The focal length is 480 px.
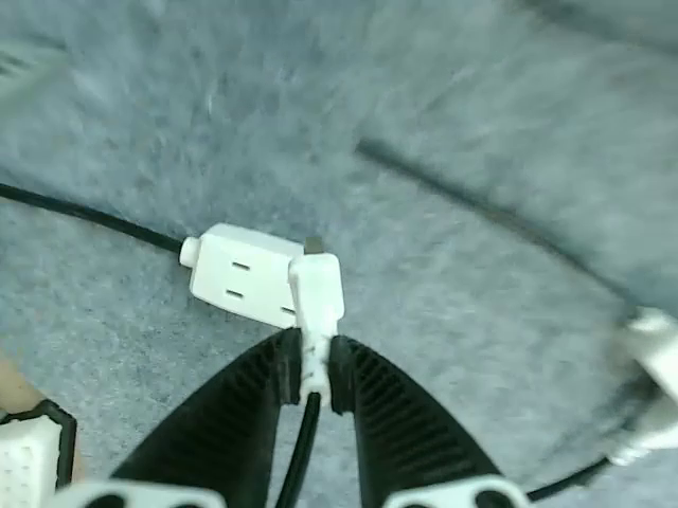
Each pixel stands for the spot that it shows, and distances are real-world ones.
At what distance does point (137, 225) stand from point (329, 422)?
12.1 cm

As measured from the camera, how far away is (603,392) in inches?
8.40

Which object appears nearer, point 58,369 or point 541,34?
point 541,34

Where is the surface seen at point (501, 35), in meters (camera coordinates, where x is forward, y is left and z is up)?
(0.169, -0.053, 0.077)

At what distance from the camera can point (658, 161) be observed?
0.18m

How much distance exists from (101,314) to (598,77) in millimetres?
216

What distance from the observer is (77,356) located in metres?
0.21

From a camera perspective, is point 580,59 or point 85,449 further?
point 85,449

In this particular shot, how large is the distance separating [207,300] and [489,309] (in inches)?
4.52

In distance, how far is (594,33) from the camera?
0.17m

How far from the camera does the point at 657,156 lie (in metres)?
0.18

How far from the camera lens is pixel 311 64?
0.564 ft

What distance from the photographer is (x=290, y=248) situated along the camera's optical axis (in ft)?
0.60

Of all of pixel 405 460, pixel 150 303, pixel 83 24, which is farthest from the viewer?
pixel 150 303

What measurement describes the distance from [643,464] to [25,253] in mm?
291

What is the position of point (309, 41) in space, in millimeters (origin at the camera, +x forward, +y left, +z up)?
(170, 14, 76)

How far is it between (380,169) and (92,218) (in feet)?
0.38

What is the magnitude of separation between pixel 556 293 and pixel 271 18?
0.15m

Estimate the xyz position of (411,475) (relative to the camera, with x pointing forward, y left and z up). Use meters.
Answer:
(0.082, -0.010, -0.038)

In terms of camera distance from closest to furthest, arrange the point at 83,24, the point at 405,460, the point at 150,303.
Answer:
the point at 405,460 < the point at 83,24 < the point at 150,303

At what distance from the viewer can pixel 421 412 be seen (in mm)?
98

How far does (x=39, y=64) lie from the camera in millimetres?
173

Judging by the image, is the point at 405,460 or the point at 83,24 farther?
the point at 83,24
